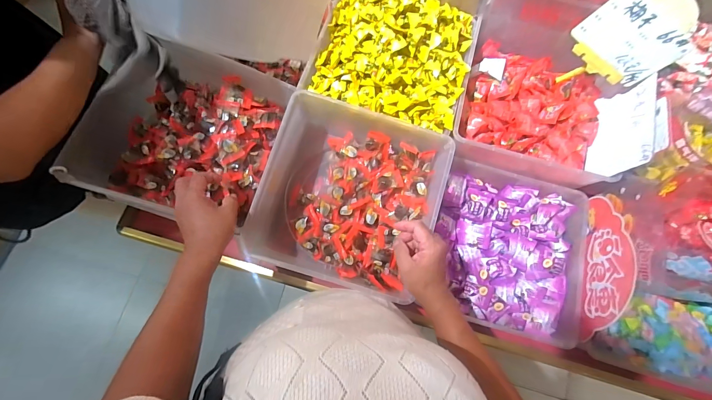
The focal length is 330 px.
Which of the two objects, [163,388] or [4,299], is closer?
[163,388]

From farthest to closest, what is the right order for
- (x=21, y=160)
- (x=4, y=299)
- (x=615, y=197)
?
(x=4, y=299), (x=615, y=197), (x=21, y=160)

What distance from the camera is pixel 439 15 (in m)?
0.612

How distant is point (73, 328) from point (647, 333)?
2.326m

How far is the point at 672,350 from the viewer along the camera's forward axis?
0.540m

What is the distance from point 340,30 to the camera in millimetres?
625

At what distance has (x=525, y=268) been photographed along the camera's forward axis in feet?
2.014

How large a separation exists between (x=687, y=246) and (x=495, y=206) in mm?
295

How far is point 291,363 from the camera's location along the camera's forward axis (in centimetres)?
26.9

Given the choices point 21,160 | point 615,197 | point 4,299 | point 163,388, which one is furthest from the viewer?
point 4,299

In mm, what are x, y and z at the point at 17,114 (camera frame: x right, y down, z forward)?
(-437, -110, 420)

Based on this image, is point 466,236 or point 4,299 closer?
point 466,236

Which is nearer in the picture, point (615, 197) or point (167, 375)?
point (167, 375)

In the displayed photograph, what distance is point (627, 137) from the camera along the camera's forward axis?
1.848 feet

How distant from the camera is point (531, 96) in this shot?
2.130 ft

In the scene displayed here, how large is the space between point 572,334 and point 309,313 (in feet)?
1.502

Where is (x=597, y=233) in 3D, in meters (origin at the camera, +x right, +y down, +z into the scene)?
(0.426, 0.059, 0.575)

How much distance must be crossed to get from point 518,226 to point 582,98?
1.013 feet

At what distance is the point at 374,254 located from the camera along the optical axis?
0.589 meters

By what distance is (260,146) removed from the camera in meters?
0.621

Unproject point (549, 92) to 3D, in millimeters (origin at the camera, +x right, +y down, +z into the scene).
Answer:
(397, -220, 665)

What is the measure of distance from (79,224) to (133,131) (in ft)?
4.215

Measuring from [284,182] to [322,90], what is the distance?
189 millimetres
